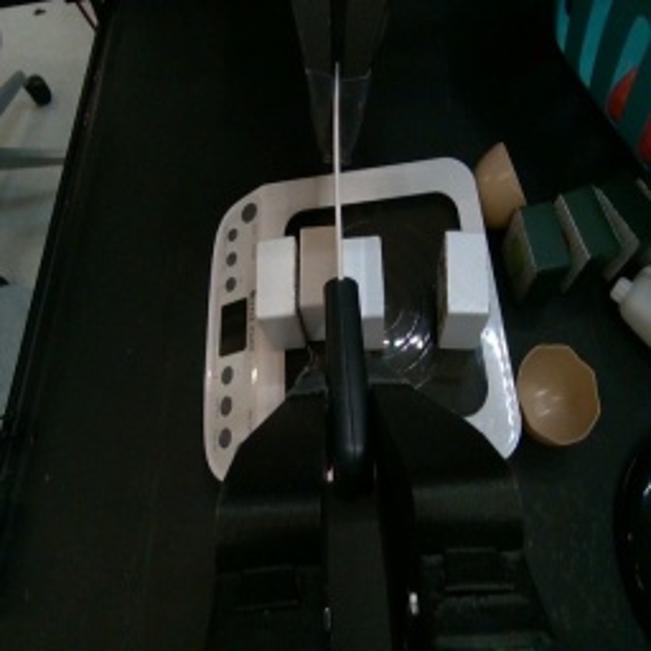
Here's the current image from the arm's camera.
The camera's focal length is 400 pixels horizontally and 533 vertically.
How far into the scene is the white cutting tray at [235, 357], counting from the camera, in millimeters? 258mm.
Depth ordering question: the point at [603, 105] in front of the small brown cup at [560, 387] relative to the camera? No.
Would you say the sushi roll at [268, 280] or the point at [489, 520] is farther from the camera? The sushi roll at [268, 280].
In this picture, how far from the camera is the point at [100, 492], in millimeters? 261mm.
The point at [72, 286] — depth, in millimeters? 320mm.
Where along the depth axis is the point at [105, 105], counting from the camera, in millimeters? 388mm.
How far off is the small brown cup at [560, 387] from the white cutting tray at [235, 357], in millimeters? 202mm.
